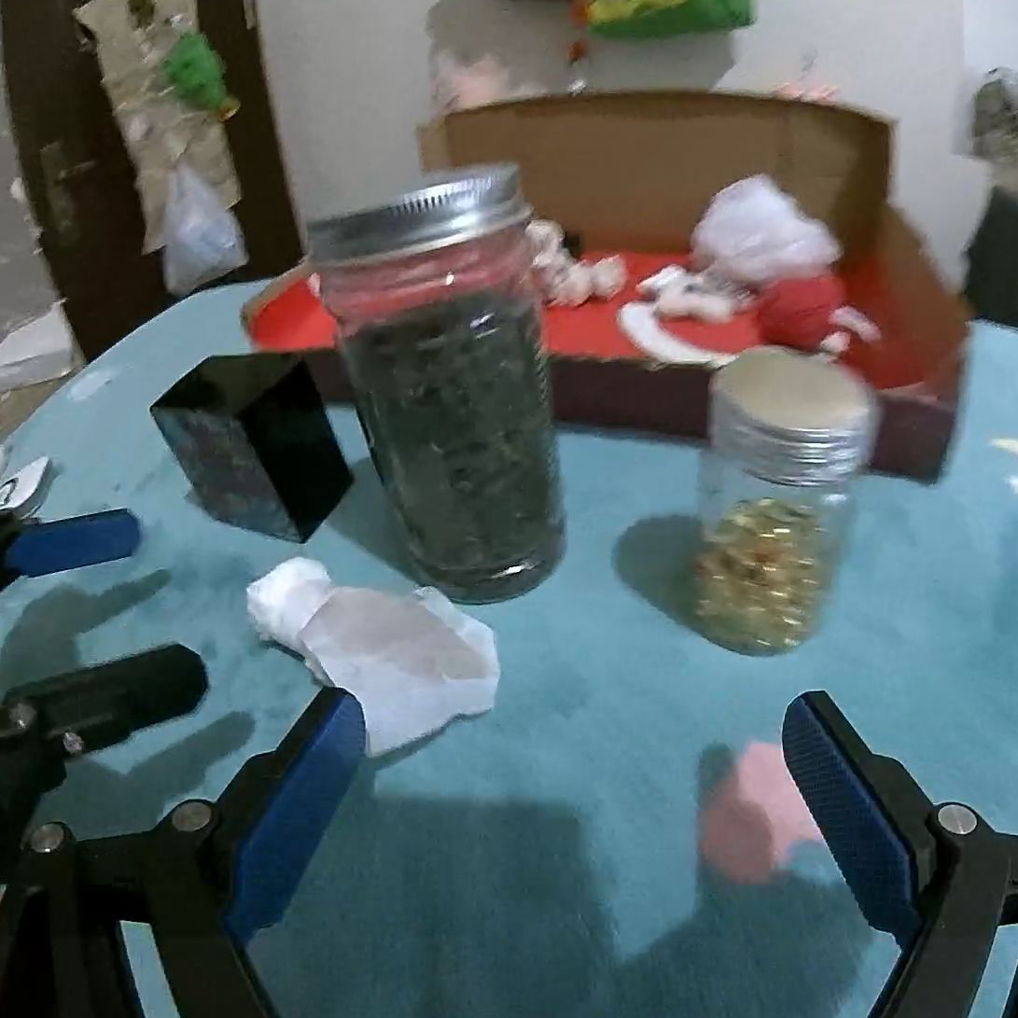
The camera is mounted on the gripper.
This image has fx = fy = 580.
Looking at the frame, which way is the tall jar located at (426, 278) from the cloth located at (509, 956), up or down? -> up
Hey, can you tell me if the tall jar is narrower than 2.3 cm? Yes or no? -> no
